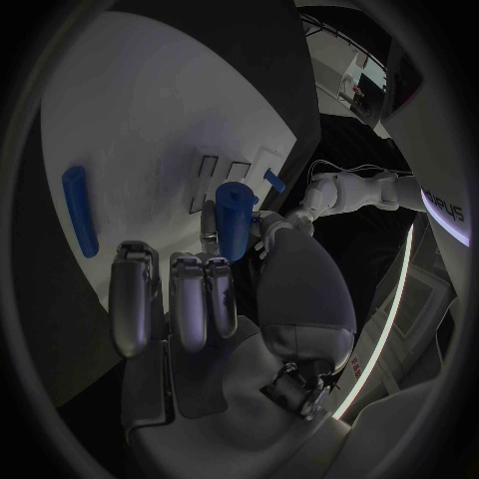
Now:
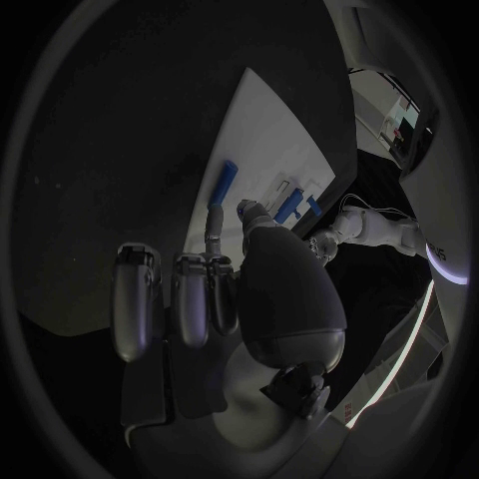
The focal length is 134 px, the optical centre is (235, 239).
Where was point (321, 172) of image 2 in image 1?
[279, 138]
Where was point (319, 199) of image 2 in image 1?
[281, 172]
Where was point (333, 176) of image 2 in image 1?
[294, 141]
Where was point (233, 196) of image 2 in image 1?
[124, 212]
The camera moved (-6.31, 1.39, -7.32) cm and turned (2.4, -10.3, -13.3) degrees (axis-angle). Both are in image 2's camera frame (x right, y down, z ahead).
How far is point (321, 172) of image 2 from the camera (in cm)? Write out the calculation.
Match in image 1: (279, 138)
Lens distortion: too large to triangulate
Depth by eye: about 25.8 cm
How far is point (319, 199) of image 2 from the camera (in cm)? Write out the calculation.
Match in image 1: (281, 172)
Lens distortion: too large to triangulate
Depth by eye: about 39.5 cm
